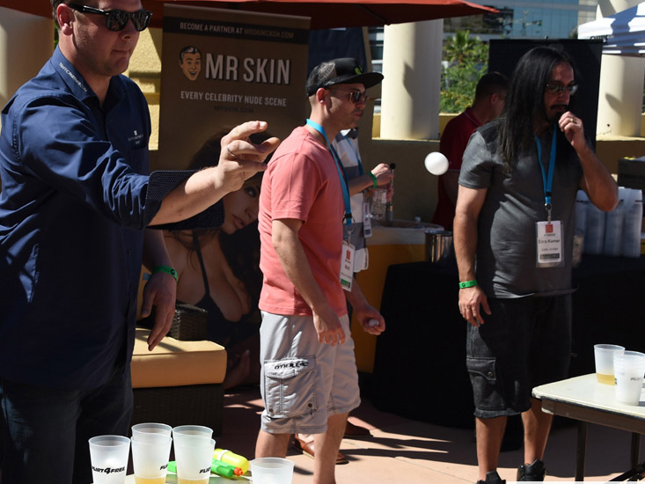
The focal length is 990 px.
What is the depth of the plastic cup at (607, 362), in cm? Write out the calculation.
Opposite edges: (609, 344), (609, 384)
True size ≈ 14.8 cm
Size in pixels = 384 − 344 = 40 px
Depth = focal length × true size / size in pixels = 990 × 14.8 / 40 = 366.3 cm
